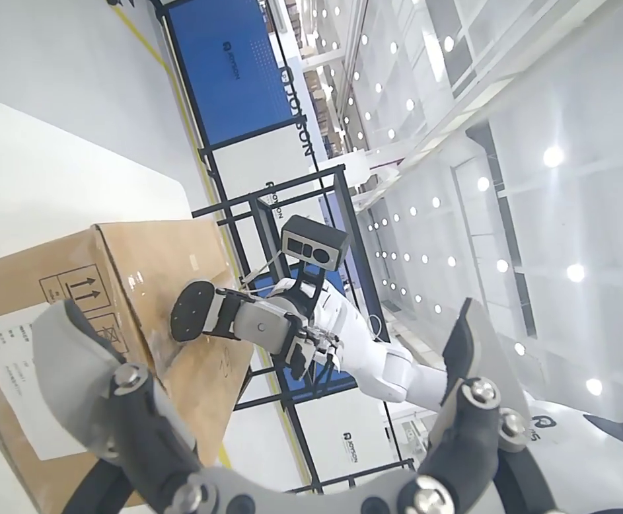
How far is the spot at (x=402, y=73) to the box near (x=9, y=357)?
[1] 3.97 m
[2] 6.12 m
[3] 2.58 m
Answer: 2
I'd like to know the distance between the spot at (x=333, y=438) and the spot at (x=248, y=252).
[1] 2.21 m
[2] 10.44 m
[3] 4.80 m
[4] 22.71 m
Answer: 1
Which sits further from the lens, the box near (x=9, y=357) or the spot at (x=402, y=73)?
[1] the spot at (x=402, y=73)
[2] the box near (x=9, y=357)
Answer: 1
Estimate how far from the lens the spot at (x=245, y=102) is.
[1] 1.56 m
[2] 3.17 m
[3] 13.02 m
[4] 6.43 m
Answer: 2
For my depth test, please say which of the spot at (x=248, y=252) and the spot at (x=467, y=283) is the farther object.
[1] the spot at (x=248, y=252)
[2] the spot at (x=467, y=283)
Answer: 2
